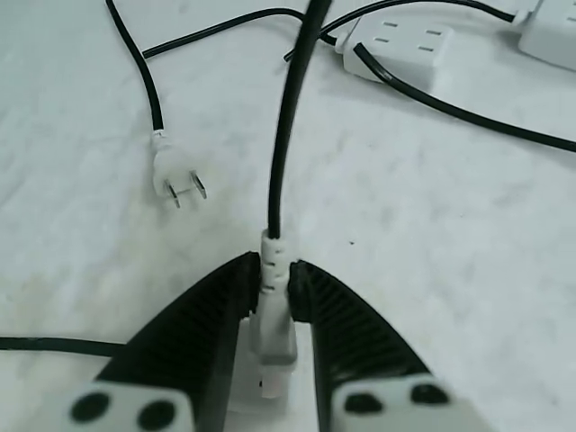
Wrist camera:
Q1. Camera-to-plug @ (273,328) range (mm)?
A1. Roughly 129 mm

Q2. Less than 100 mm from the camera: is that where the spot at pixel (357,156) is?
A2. No

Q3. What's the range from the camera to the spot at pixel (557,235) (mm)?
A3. Roughly 168 mm

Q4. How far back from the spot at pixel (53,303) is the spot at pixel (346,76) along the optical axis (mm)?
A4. Roughly 32 mm

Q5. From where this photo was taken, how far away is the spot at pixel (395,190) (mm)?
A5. Roughly 189 mm

